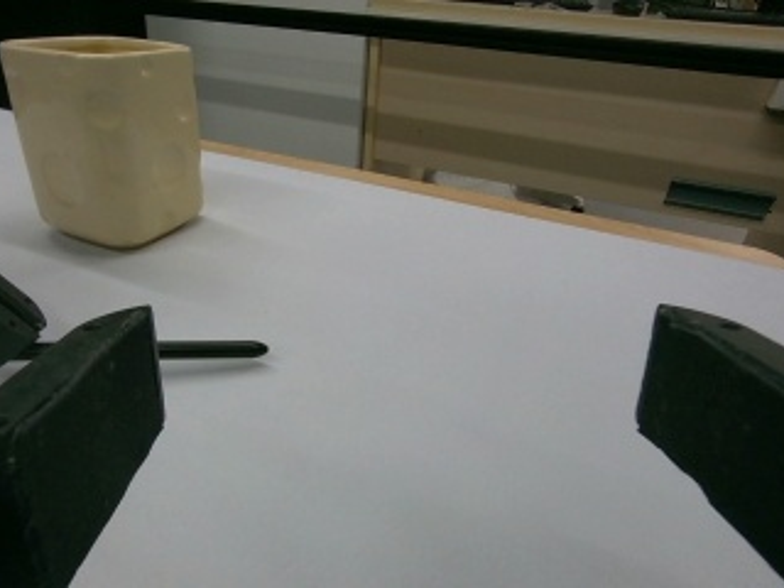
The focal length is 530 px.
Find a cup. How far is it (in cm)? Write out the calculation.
Pixel: (101, 89)
Endpoints: (24, 146), (197, 135)
Apparent span = √((197 - 24)² + (146 - 135)²) = 173 px
Physical span ≈ 9.5 cm
Distance = focal length · physical span / apparent span = 530 · 9.5 / 173 = 29.1 cm
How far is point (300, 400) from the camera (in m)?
0.213
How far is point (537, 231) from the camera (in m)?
0.382
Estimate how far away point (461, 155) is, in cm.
145.6
